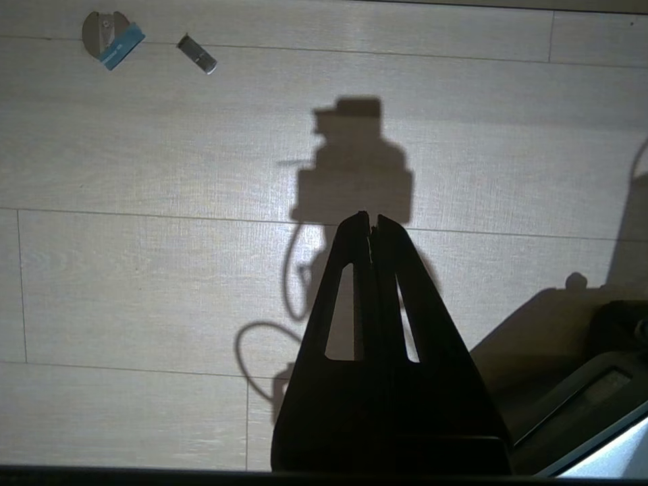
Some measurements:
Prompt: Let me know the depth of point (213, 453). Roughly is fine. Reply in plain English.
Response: The depth of point (213, 453) is 0.58 metres.

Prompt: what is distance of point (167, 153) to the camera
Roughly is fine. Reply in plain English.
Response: The camera sees point (167, 153) at a depth of 0.52 metres.

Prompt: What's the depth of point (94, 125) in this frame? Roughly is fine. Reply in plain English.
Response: The z-distance from the camera to point (94, 125) is 0.52 metres.

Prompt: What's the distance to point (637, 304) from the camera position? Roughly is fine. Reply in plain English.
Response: The estimated depth of point (637, 304) from the camera is 0.48 metres.

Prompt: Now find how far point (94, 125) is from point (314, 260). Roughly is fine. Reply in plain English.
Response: A string stretched from point (314, 260) to point (94, 125) would measure 0.30 metres.

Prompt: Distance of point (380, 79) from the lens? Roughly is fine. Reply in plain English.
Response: The image puts point (380, 79) at a depth of 0.50 metres.

